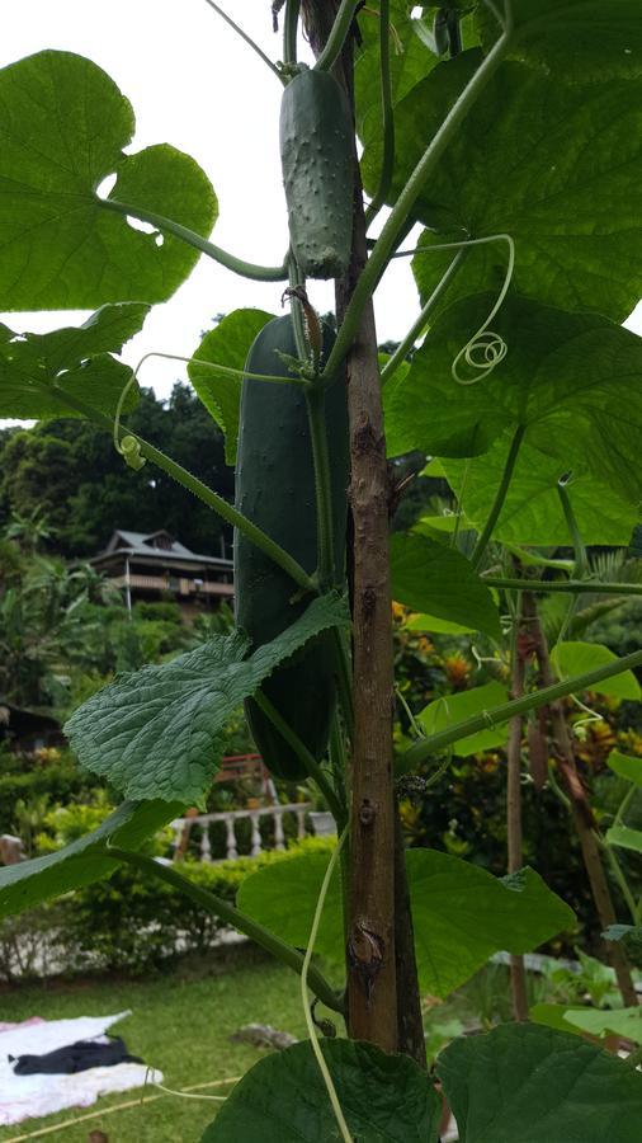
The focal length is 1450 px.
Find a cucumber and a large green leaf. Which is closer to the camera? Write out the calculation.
Cucumber: at (296, 534), depth ≈ 70.7 cm
Large green leaf: at (437, 913), depth ≈ 81.7 cm
Comparison: 70.7 < 81.7
Closer: cucumber
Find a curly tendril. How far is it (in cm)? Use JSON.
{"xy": [485, 337], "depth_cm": 76.1}
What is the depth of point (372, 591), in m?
0.663
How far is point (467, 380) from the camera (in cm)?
77.5
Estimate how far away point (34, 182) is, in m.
0.768
